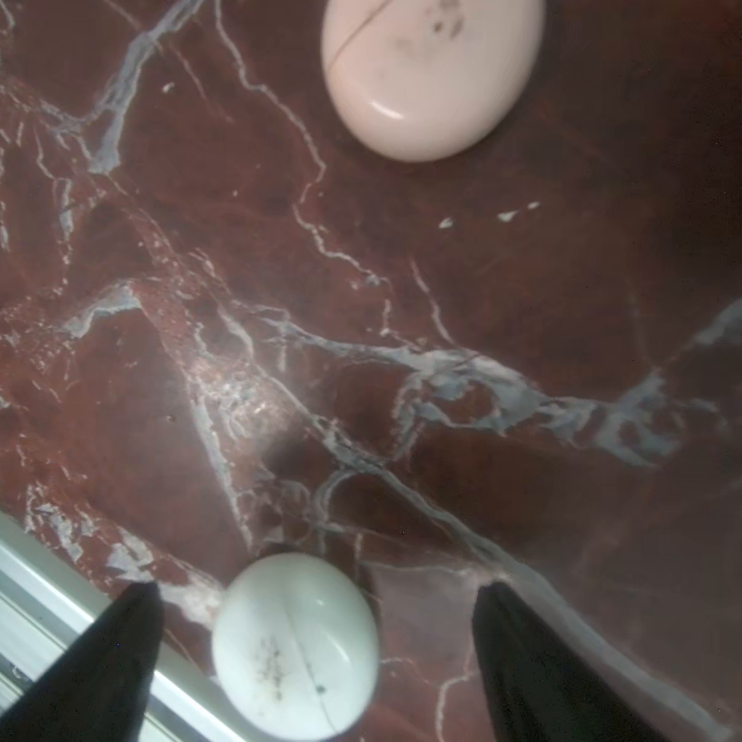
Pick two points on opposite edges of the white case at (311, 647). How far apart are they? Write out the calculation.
Actual size ~ 4.8 cm
Opposite edges: (211, 647), (379, 647)
Apparent size = 379 - 211 = 168 px
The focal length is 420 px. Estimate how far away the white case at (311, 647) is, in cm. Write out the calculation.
Distance = focal length * actual size / apparent size = 420 * 4.8 / 168 = 12.0 cm
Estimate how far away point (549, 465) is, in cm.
11.5
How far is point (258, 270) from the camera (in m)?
0.126
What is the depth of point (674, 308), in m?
0.104
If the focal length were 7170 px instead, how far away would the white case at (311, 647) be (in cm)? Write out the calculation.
Distance = focal length * actual size / apparent size = 7170 * 4.8 / 168 = 204.9 cm
